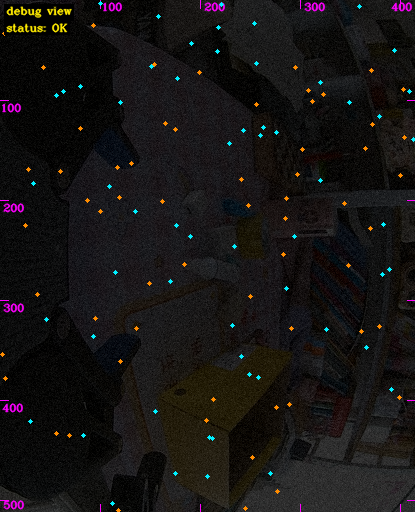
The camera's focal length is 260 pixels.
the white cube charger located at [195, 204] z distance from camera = 34 centimeters.
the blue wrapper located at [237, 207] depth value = 42 centimeters.
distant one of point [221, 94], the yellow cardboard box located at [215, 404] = Point [221, 94].
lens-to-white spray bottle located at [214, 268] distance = 37 centimeters.
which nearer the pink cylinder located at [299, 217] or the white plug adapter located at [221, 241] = The white plug adapter.
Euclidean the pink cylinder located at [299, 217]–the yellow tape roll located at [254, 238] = 14 centimeters.
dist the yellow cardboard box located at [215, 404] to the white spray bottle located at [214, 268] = 19 centimeters.
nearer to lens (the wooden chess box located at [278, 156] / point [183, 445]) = Point [183, 445].
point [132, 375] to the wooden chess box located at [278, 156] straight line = 52 centimeters.
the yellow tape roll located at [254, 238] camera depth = 44 centimeters.
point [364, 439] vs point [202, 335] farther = Point [364, 439].
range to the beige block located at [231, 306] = 42 centimeters.
